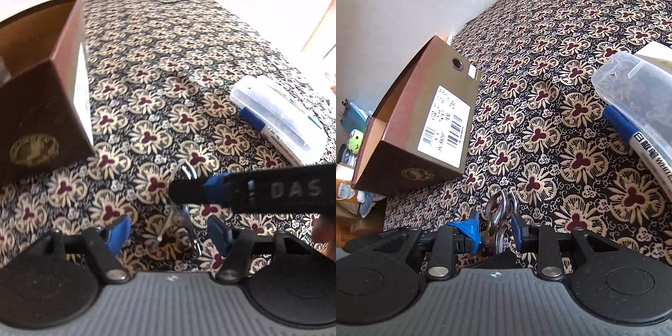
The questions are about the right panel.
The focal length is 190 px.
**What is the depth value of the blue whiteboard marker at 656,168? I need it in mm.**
About 95 millimeters.

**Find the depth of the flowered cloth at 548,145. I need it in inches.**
The depth is 6.8 inches.

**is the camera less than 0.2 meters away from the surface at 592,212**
yep

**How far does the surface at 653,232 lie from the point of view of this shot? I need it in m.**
Somewhere near 0.093 meters.

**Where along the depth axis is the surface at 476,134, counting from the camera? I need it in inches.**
It's about 9.9 inches away.

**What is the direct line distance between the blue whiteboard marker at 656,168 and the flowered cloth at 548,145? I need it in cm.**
~9.9 centimeters

